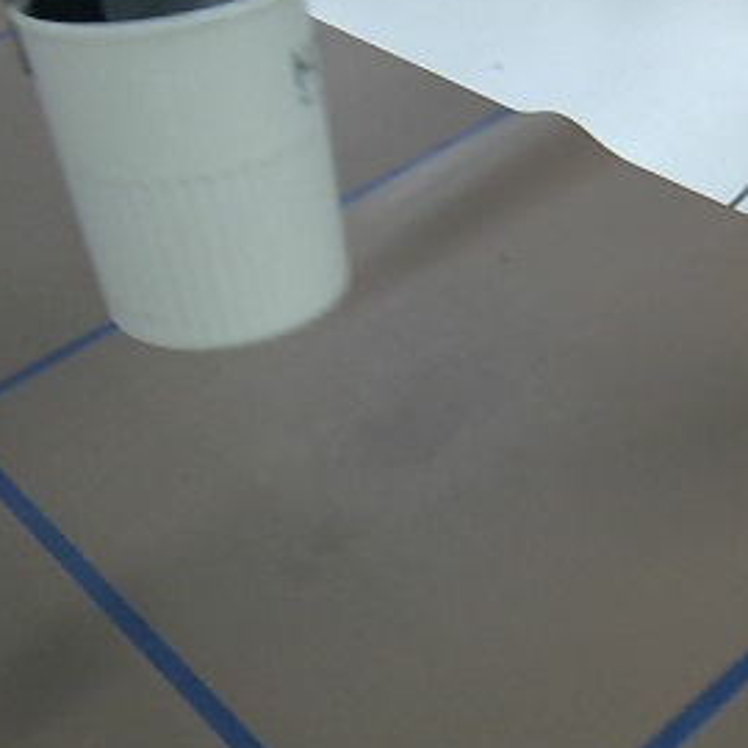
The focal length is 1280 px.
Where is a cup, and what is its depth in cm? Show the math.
Location: (181, 98)
Edge pixels: (71, 191), (321, 109)
Apparent span = sqrt((321 - 71)^2 + (191 - 109)^2) = 263 px
Actual span ≈ 8.2 cm
Distance = focal length * actual span / apparent span = 1280 * 8.2 / 263 = 39.9 cm
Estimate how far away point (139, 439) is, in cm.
63.0
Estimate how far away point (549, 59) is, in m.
1.097
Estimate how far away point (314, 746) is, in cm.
49.1
